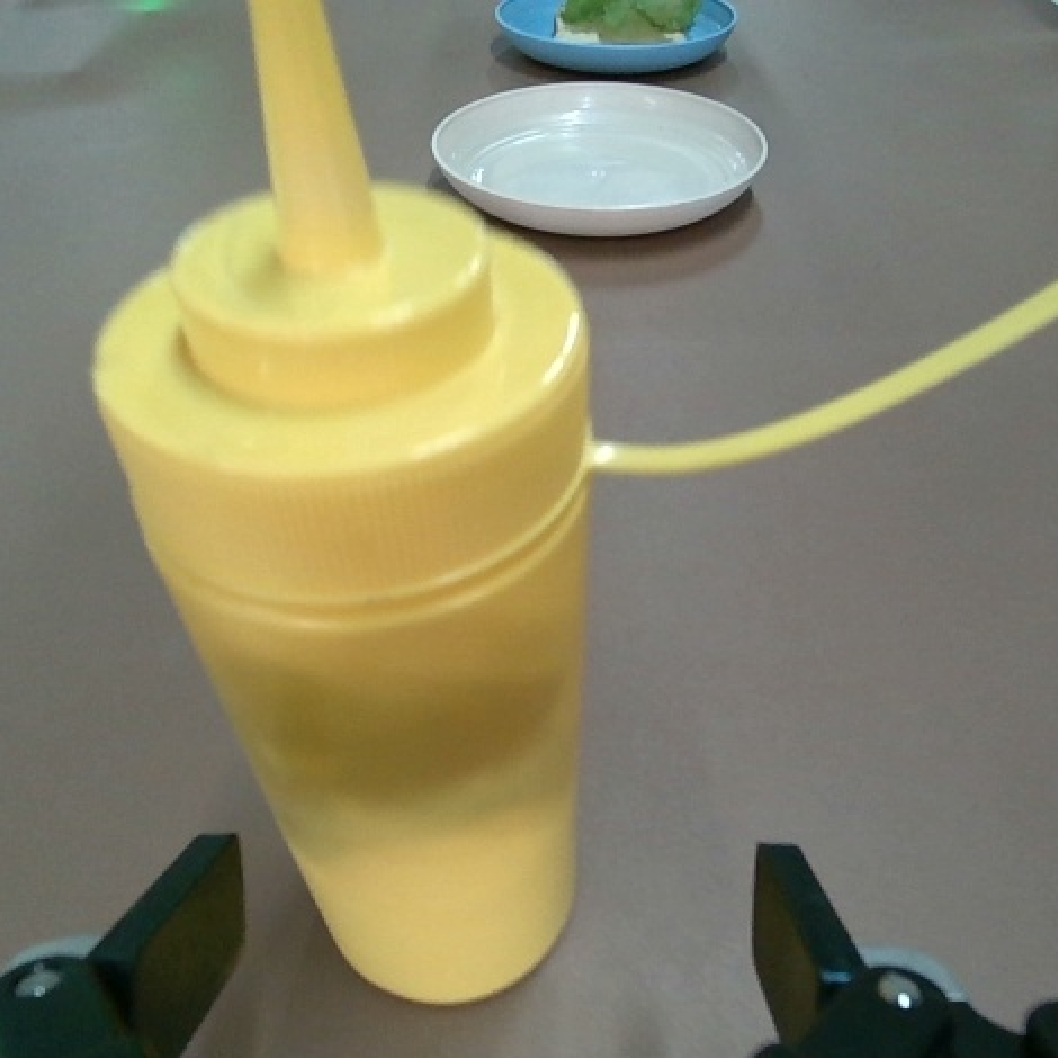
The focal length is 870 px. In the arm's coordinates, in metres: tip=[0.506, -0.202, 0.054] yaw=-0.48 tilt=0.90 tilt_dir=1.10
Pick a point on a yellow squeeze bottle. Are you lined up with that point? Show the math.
Yellow squeeze bottle: pixel (341, 392)
Where the gripper would land, going straight down: (506, 860)
Offset right in the picture ~ -0.012 m
Offset up in the picture ~ 0.008 m
Picture right, in the arm's axes = (cos(yaw), sin(yaw)) = (cos(-0.48), sin(-0.48)) = (0.887, -0.462)
Picture up, in the arm's axes = (-sin(yaw), cos(yaw)) = (0.462, 0.887)
Move = offset right * picture right + offset up * picture up = -0.012 * (0.887, -0.462) + 0.008 * (0.462, 0.887) = (-0.007, 0.013) m
New position = tip + move = (0.506, -0.202) + (-0.007, 0.013) = (0.499, -0.189) m
Length of the move = sqrt((-0.007)**2 + 0.013**2) = 0.015 m
Lined up (within 0.02 m)? 0.015 < 0.02, so yes
